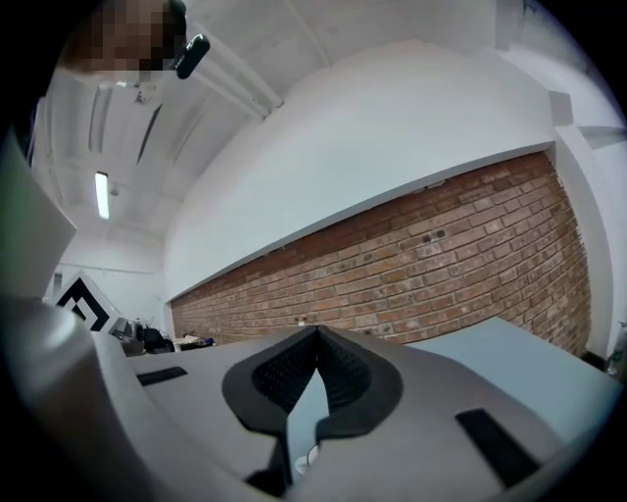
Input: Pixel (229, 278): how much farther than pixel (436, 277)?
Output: Close to 70.0 cm.
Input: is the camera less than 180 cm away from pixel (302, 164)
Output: Yes.
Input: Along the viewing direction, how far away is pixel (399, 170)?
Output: Estimated at 55.1 cm.
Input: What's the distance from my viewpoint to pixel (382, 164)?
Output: It's about 58.8 cm away.
